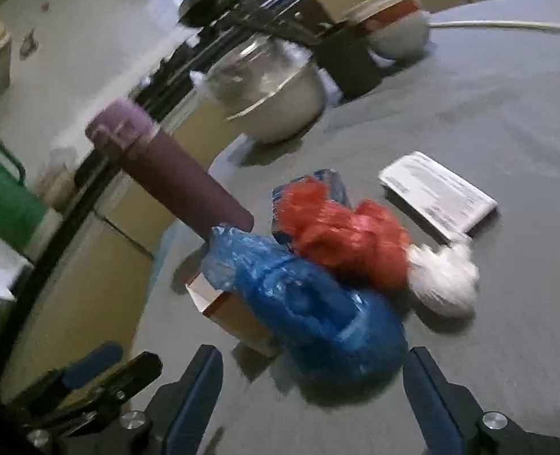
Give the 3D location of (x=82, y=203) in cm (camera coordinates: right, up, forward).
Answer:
(-37.2, 5.2, 58.2)

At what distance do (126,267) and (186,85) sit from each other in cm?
41.1

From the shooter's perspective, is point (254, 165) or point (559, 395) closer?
point (559, 395)

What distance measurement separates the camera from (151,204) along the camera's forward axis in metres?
0.670

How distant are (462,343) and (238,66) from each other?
44.1cm

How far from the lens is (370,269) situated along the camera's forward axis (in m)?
0.189

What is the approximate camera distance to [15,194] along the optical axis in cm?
61.0

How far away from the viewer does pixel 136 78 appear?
117.6 centimetres

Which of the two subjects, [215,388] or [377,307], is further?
[377,307]

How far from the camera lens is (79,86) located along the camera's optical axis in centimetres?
102.0

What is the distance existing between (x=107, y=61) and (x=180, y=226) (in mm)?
964

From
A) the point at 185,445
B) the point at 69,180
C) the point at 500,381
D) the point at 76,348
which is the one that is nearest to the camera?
the point at 185,445

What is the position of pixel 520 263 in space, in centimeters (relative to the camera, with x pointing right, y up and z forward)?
(14.4, -1.9, 17.3)

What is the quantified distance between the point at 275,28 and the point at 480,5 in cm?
33.5

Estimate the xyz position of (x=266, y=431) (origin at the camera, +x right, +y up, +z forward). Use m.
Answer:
(-0.012, -0.143, 0.216)

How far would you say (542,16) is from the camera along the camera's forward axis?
30.0 cm

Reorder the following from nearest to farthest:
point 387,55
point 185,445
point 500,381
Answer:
point 185,445 < point 500,381 < point 387,55

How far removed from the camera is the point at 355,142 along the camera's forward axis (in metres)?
0.377

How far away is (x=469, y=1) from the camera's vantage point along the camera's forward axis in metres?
1.044

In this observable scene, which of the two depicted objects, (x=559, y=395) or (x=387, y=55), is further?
(x=387, y=55)

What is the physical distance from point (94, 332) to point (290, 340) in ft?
1.870

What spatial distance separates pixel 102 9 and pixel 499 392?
1.543 metres

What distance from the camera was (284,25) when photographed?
1.445 feet
